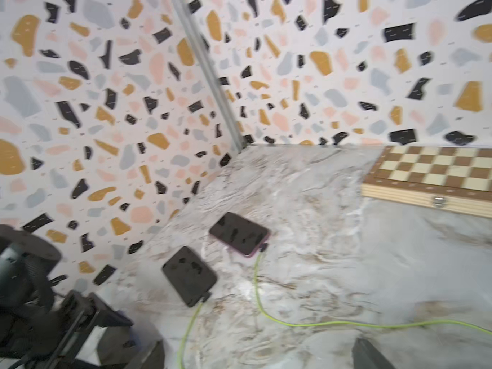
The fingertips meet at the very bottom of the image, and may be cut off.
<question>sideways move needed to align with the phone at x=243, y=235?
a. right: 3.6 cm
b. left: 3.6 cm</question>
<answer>b</answer>
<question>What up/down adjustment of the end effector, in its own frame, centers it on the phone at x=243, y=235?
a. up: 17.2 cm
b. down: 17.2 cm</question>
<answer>b</answer>
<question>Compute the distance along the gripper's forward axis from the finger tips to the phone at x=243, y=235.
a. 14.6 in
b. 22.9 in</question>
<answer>a</answer>
